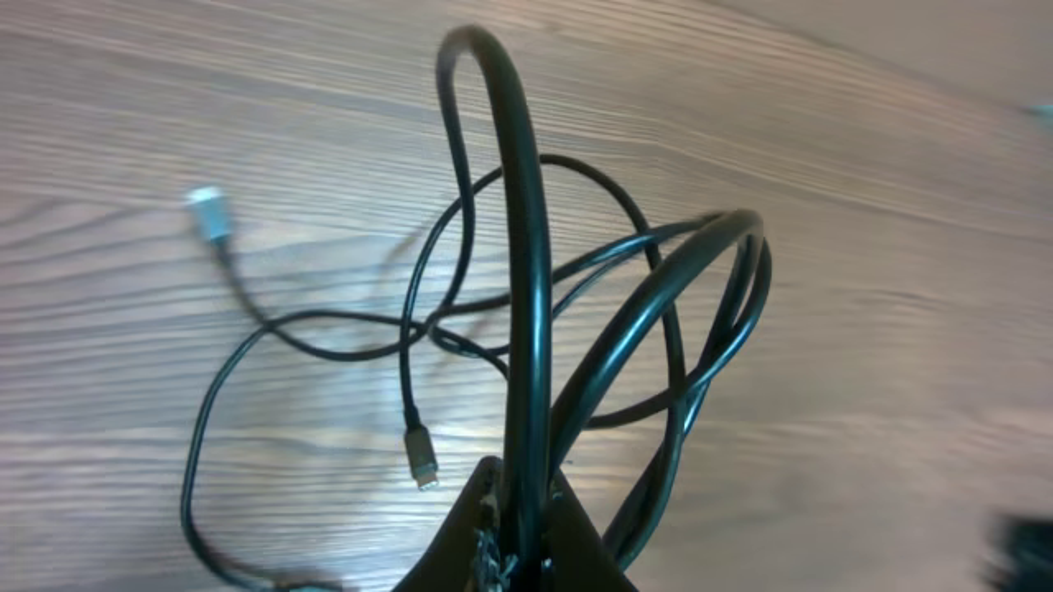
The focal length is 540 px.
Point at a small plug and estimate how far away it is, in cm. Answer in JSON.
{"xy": [418, 438], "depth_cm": 32.8}
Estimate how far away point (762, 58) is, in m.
0.507
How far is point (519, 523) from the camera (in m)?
0.072
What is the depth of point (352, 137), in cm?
34.6
